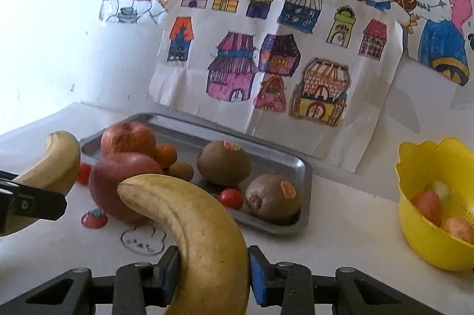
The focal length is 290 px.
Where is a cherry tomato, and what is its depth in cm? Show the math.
Pixel: (230, 197)
Edges: (219, 194), (243, 201)
Apparent size = √((243 - 219)² + (201 - 194)²) = 25 px
Actual size ≈ 2.7 cm
Distance from the camera = focal length × actual size / apparent size = 290 × 2.7 / 25 = 31.3 cm
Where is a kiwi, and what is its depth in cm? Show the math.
Pixel: (222, 163)
Edges: (202, 150), (246, 177)
Apparent size = √((246 - 202)² + (177 - 150)²) = 52 px
Actual size ≈ 6.3 cm
Distance from the camera = focal length × actual size / apparent size = 290 × 6.3 / 52 = 35.1 cm
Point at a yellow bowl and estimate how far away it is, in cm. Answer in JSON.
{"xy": [444, 159], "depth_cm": 34.1}
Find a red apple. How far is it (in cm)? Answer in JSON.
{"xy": [125, 135], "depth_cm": 31.2}
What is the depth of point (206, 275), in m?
0.118
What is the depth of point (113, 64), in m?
0.485
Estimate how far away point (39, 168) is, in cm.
17.3
